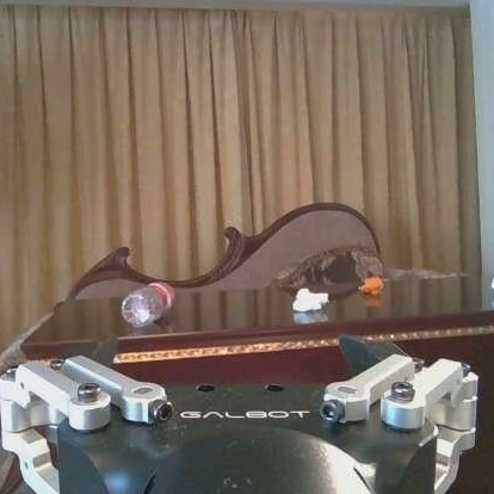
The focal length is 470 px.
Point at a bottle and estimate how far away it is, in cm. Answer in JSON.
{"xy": [146, 304], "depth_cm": 85.1}
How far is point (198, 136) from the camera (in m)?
2.92
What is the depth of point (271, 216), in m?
3.03
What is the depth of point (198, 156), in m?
2.91
